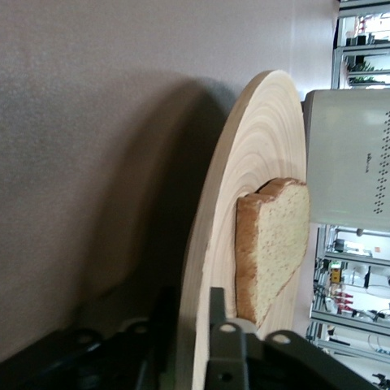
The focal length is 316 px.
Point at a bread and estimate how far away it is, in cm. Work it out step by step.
Pixel: (275, 244)
Opposite edges: (272, 180), (272, 305)
Apparent size = 305 - 180 = 125 px
Real size ~ 11.6 cm
Distance from the camera = focal length * real size / apparent size = 316 * 11.6 / 125 = 29.3 cm
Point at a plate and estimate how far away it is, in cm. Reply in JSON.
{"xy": [255, 178], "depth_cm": 26.3}
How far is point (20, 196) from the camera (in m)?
0.093
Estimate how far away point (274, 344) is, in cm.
10.7
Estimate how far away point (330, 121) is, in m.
0.534
